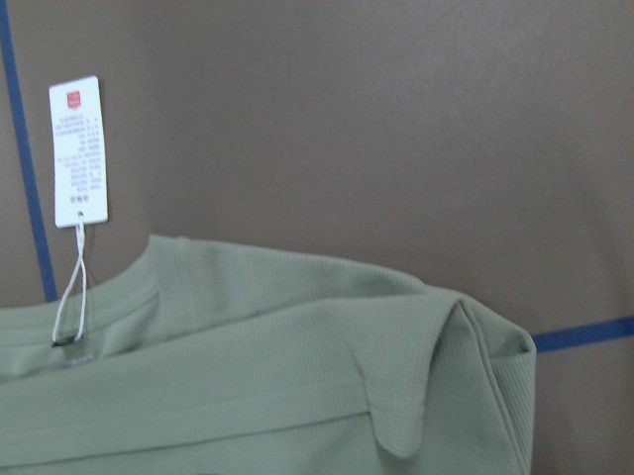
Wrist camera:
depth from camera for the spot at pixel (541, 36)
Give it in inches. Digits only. 9.6
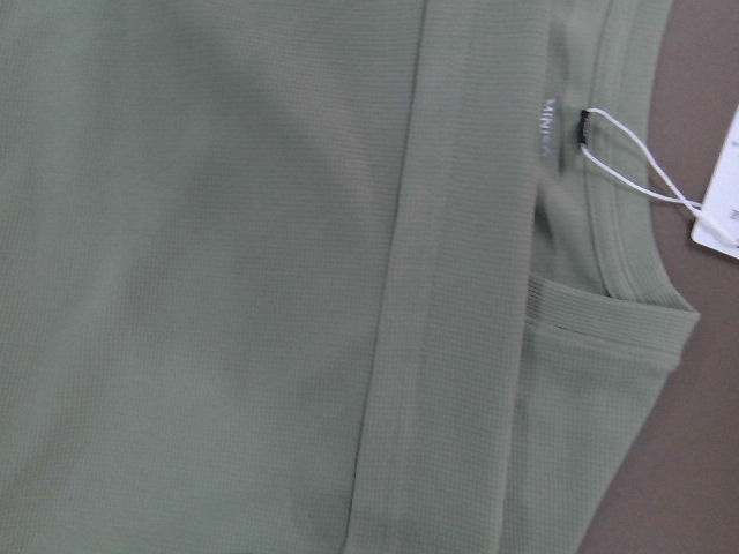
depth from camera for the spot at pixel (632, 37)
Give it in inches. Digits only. 9.3
